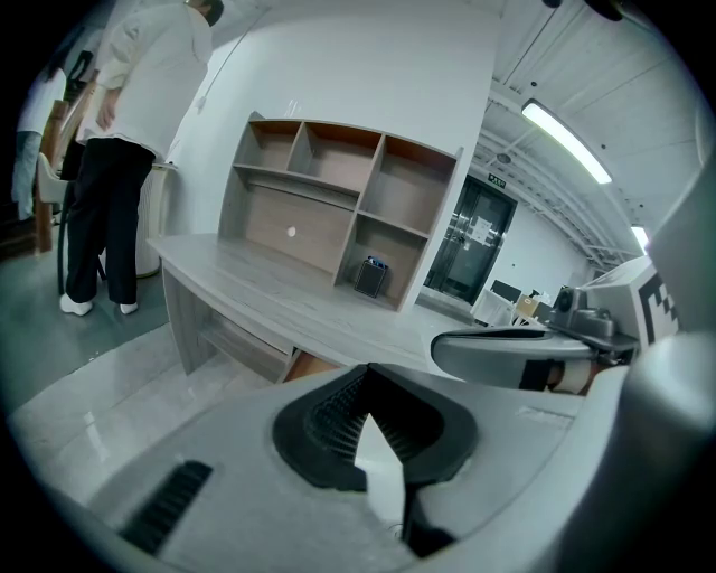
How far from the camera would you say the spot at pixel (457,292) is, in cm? 316.8cm.
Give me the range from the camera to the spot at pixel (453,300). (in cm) 311.6cm.
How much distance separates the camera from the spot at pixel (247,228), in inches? 29.2in.
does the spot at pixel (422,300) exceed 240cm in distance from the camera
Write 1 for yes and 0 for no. 1
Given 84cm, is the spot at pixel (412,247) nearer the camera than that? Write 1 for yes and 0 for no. 1
